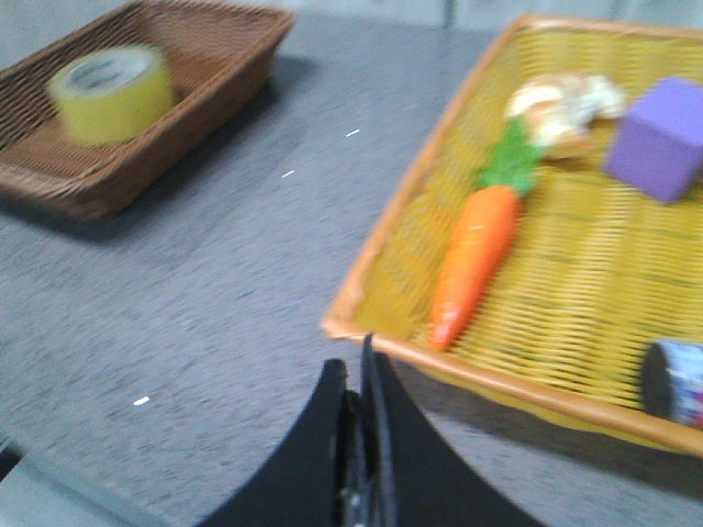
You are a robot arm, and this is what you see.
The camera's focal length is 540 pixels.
(1) From the camera's point of view, which is nearer: the carrot @ column 475, row 257 or the spot at column 236, row 137?
Solution: carrot @ column 475, row 257
(2) In this picture, how far from the camera is the spot at column 612, row 261 (millimetres)? Just the number.
Solution: 383
(3) Camera-to-spot at column 479, row 53 range (millimetres)? Just the number.
Solution: 645
(4) please estimate depth for the spot at column 543, row 76
In millimetres, please. Just the number.
Solution: 463
(5) Give me the depth of the spot at column 645, row 103. In millimetres, please. Just the number.
Solution: 401
(6) Depth to the spot at column 237, row 267, please. In millimetres, please. Just the number.
Solution: 422
